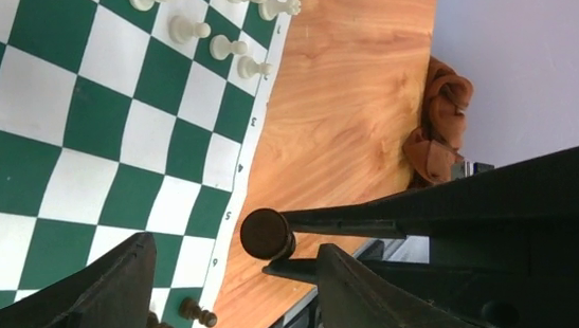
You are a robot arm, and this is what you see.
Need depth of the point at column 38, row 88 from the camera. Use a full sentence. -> The depth of the point at column 38, row 88 is 20.0 centimeters.
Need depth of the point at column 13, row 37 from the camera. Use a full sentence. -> The depth of the point at column 13, row 37 is 18.7 centimeters.
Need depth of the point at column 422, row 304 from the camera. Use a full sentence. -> The depth of the point at column 422, row 304 is 9.2 centimeters.
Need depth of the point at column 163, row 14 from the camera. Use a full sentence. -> The depth of the point at column 163, row 14 is 25.7 centimeters.
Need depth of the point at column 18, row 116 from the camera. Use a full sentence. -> The depth of the point at column 18, row 116 is 19.4 centimeters.
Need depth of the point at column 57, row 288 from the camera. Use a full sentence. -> The depth of the point at column 57, row 288 is 8.8 centimeters.
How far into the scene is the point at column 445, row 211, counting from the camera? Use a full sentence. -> The z-distance from the camera to the point at column 445, row 211 is 15.6 centimeters.
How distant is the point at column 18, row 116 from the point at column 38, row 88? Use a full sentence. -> The Euclidean distance from the point at column 38, row 88 to the point at column 18, row 116 measures 1.6 centimeters.
